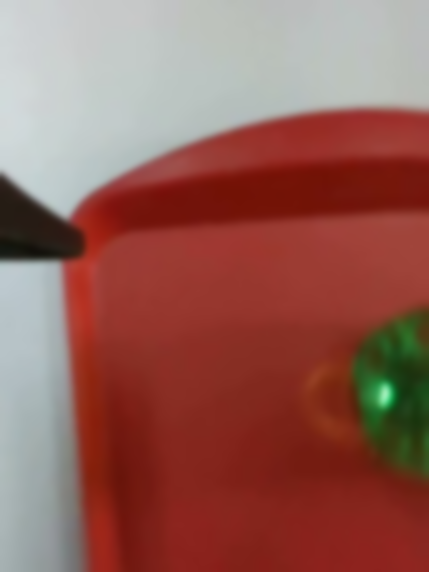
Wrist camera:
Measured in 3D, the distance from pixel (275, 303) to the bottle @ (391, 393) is 2 inches.
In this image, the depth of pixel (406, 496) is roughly 8 inches.
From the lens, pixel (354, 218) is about 9 inches away.
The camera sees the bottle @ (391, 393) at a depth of 8 inches.
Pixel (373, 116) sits 9 inches from the camera.
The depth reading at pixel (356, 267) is 9 inches.
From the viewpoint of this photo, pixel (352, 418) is 8 inches away.
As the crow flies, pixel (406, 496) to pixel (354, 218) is 4 inches.
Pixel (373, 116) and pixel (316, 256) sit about 2 inches from each other.
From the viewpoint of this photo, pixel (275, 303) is 9 inches away.
